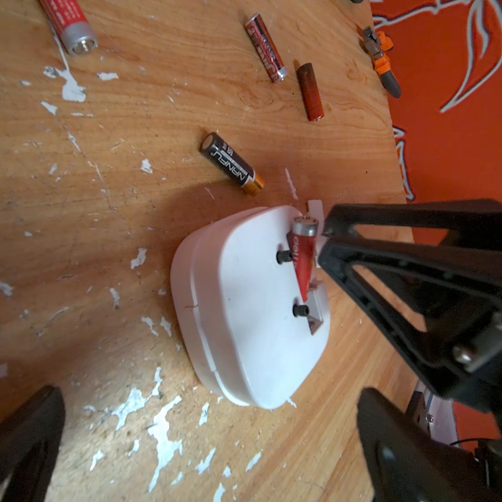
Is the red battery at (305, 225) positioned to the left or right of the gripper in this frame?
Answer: Right
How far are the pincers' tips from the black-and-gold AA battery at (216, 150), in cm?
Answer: 12.3 cm
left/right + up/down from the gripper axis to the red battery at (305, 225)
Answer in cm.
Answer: Right 4.9 cm and up 2.6 cm
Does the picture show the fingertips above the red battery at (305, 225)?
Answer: No
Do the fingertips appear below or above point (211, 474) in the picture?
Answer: Above
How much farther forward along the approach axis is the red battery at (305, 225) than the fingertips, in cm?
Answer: 8.1 cm
